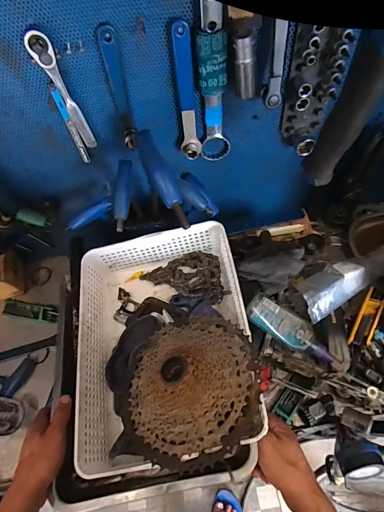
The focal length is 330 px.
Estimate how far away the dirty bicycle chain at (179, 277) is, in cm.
58.9
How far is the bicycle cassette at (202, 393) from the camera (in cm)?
42.2
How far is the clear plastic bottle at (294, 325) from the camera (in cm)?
58.5
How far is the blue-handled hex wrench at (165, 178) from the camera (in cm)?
42.8
